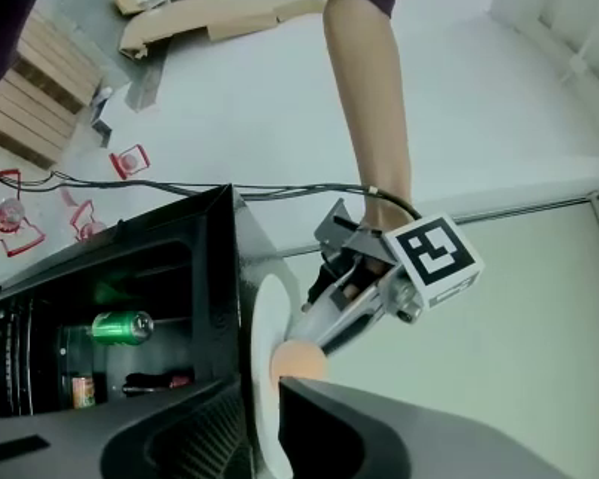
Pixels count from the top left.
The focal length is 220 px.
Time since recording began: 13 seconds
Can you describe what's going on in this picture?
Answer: A person's arm reaches in from the top, holding a hand-held gripper device with a black-and-white square marker on it. Beside it is an open black container with a green can and a few other items inside. A round white object with a peach-colored round thing stands next to the container, and black cables run across the scene.
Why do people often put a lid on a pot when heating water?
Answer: A lid traps heat and steam, so the water boils sooner.
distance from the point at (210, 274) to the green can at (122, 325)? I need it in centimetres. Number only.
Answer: 29.4
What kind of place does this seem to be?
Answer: It looks like an indoor space with a pale, smooth floor.
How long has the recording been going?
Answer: 13 seconds
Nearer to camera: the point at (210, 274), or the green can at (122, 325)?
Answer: point at (210, 274)
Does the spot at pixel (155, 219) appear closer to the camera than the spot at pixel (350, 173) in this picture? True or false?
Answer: true
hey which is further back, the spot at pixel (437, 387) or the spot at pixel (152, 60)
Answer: spot at pixel (152, 60)
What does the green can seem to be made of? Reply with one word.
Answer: Metal
